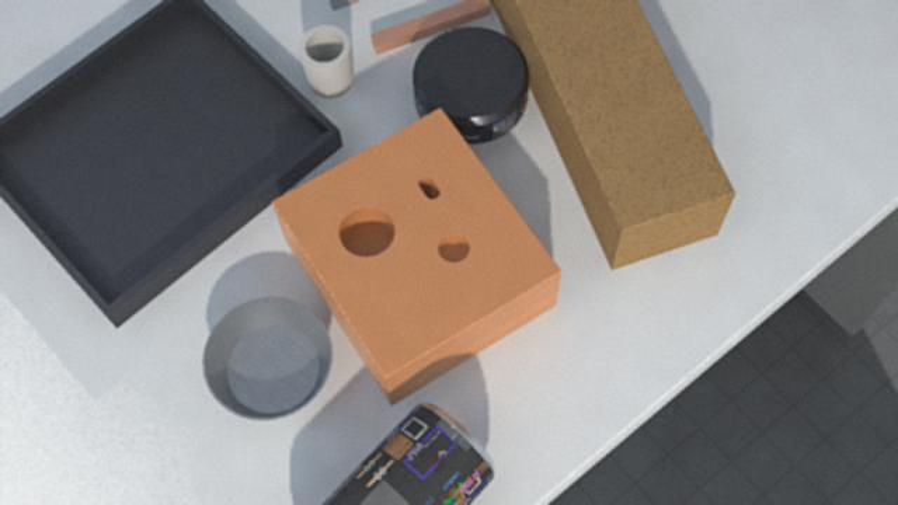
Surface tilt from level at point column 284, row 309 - 66°
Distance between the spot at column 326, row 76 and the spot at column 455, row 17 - 5 inches
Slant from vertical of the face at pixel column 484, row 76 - 90°
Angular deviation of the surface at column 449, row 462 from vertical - 68°
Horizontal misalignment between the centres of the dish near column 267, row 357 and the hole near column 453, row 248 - 5 inches
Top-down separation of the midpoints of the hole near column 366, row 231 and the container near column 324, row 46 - 6 inches
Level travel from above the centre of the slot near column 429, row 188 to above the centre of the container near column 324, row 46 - 6 inches
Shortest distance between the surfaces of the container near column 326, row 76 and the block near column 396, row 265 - 3 inches
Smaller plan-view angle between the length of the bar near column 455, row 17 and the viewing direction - 70°
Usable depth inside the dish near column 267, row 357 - 1 inch
